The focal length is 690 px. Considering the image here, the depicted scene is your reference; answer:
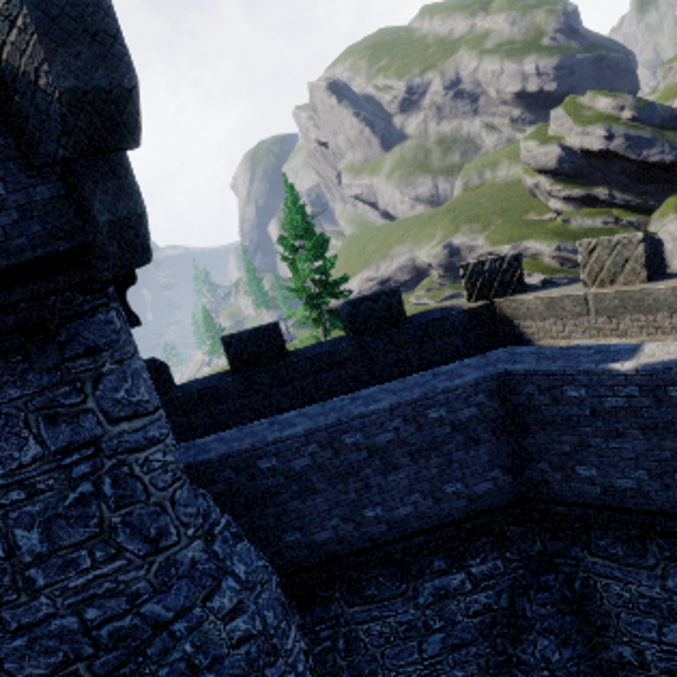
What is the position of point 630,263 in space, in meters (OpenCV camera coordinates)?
(6.00, -1.48, 14.27)

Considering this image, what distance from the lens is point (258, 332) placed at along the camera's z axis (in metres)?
15.5

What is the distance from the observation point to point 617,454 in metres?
11.2

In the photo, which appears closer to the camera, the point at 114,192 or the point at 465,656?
the point at 114,192

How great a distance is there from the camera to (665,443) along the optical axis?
1063 centimetres

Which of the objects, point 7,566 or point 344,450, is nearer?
point 7,566

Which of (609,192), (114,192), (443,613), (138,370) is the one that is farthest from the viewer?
(609,192)

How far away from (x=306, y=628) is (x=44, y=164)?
966cm

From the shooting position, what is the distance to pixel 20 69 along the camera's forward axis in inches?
286

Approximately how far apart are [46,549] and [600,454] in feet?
28.3

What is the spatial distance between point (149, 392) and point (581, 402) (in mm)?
6843

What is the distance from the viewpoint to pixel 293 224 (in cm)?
4606

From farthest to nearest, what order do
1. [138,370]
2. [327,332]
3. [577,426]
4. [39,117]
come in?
[327,332]
[577,426]
[138,370]
[39,117]

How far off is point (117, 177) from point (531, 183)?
214ft

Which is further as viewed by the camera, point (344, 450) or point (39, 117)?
point (344, 450)

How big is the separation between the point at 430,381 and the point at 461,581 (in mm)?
4334

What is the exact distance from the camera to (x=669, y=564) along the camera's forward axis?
11.8 metres

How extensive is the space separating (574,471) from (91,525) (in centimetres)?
791

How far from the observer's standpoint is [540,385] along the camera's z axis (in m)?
11.6

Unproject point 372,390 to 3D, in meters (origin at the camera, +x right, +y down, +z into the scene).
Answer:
(0.63, 0.98, 12.44)

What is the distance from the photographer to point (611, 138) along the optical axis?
62.2 m

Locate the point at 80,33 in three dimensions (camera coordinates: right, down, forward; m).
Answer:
(-2.67, -3.12, 7.57)

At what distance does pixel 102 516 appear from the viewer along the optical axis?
893 cm
